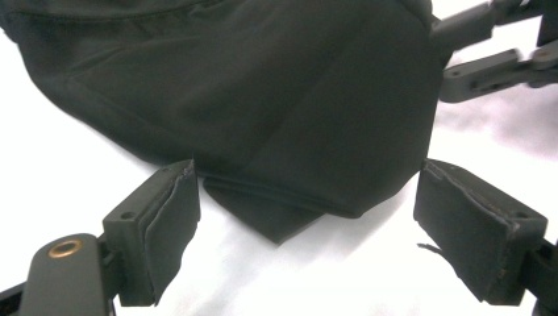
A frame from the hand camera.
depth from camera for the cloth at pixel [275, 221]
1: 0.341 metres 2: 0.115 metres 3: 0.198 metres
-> 2
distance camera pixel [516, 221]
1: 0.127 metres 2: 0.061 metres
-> 2
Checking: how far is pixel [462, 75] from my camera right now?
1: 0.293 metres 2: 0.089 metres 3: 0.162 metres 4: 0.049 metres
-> 3
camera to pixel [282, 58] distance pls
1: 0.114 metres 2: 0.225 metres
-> 1
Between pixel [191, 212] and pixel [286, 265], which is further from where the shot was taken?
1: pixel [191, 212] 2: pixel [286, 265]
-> 2
